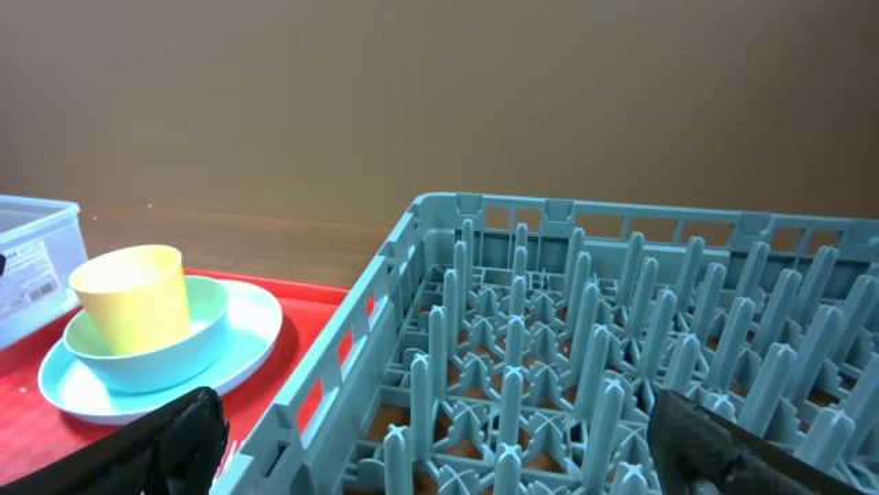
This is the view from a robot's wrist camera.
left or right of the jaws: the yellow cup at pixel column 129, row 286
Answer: left
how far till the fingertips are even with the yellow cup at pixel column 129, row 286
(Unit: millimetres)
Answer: 229mm
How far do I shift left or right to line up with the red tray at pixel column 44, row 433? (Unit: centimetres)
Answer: left 27.8cm
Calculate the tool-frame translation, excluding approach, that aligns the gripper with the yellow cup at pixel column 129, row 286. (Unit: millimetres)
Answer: left 242mm, then down 102mm
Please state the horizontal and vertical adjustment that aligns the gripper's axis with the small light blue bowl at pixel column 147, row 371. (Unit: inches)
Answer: left 8.2in, then down 5.7in
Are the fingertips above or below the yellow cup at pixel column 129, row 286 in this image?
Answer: below
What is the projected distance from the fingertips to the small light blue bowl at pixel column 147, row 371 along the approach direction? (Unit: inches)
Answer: 7.1in
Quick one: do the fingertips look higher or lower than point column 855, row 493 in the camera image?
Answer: higher
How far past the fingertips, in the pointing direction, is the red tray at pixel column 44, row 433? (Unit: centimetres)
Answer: 15.6cm
